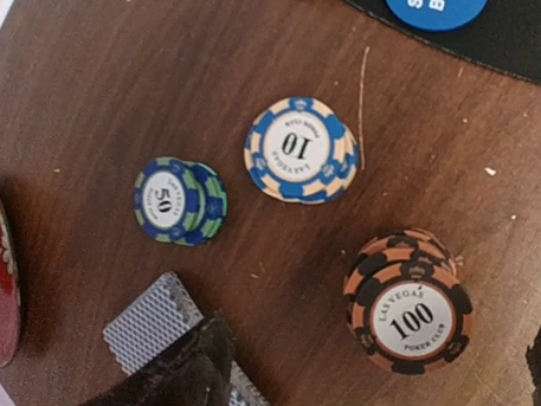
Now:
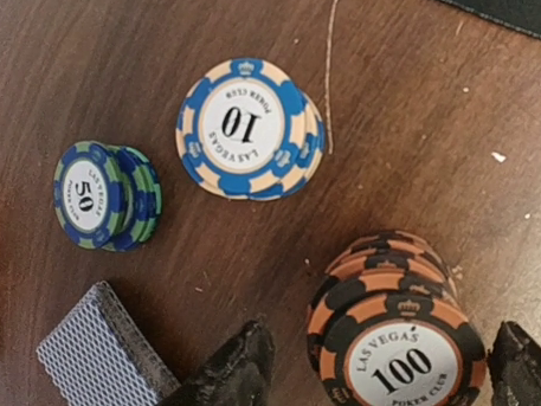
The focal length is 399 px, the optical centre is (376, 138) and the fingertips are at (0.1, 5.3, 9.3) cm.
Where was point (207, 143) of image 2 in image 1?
[271, 159]
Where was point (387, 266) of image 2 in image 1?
[403, 246]
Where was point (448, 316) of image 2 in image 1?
[444, 279]
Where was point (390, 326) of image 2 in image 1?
[403, 285]
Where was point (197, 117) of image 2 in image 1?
[262, 140]
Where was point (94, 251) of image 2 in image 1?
[166, 245]
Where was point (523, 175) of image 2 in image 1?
[510, 185]
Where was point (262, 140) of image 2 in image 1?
[312, 157]
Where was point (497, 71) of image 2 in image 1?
[489, 106]
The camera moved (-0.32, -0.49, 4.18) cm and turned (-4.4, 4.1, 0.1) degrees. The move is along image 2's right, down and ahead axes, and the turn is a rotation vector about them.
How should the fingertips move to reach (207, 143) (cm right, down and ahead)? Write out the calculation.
Same point in image 1: (271, 159)
Lens distortion: too large to triangulate
Depth by eye: about 11.2 cm
Right of the camera: about -5.0 cm
Down from the camera: about 0.2 cm
Offset = (right, down, depth) - fingertips = (-5.0, 0.2, 11.2) - (0.1, 5.3, 9.3) = (-5.1, -5.1, 1.9) cm
Between the fingers? no
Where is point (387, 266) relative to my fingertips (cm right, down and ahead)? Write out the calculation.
Same point in image 1: (403, 246)
Lens distortion: small
With the camera's turn undone = (403, 246) rotated by (4.4, -4.1, -0.1) degrees = (374, 213)
Shift in y = 213 - 266 = -53 px
Pixels from centre = 213 - 138 = 75 px
Depth = (focal length * move down - pixels from centre * move ahead) / shift = (399 * (-0.49) - 75 * 4.18) / (-53) = (-195.51 - 313.5) / (-53) = -509.01 / (-53) = 9.6 cm
Right of the camera = (x - centre x) * depth / focal length = (387 - 376) * 9.6 / 399 = 0.3 cm
Down from the camera = (y - centre y) * depth / focal length = (266 - 138) * 9.6 / 399 = 3.1 cm
Offset = (right, down, depth) - fingertips = (0.3, 3.1, 9.6) - (0.1, 5.3, 9.3) = (0.2, -2.2, 0.3) cm
Between the fingers? maybe
